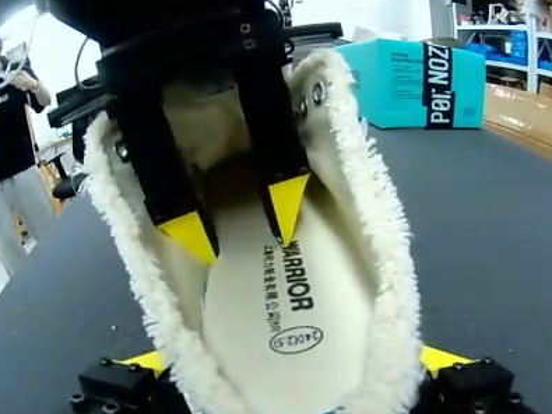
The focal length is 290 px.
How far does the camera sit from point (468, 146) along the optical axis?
1.127 ft

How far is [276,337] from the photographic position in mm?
83

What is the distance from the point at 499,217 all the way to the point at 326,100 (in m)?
0.175

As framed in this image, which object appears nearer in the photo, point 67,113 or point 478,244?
point 67,113

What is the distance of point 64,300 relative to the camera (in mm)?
150

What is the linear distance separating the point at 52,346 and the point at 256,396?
13.5 cm

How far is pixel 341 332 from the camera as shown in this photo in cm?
7.9

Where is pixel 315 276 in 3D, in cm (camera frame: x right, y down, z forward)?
(1.5, 2.7, 11.0)

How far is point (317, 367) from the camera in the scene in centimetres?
6.9

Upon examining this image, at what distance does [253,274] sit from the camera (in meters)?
0.120

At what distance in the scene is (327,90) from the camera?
99 millimetres

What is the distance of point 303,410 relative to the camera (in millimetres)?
58

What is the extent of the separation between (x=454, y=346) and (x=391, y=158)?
0.244 meters

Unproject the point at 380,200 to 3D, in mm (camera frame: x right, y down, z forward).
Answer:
(31, -2, 85)

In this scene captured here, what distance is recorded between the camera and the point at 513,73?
1.977m

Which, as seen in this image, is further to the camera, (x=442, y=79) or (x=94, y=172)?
(x=442, y=79)

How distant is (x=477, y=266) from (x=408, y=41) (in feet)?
1.236

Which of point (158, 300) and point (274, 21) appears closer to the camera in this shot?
point (158, 300)

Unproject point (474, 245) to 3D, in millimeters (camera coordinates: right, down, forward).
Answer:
(124, 21, 152)

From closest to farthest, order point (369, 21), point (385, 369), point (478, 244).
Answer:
1. point (385, 369)
2. point (478, 244)
3. point (369, 21)

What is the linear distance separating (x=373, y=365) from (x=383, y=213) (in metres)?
0.044

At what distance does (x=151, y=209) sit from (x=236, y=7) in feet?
0.296

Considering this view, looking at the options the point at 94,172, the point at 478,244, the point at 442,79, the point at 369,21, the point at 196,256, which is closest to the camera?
the point at 94,172
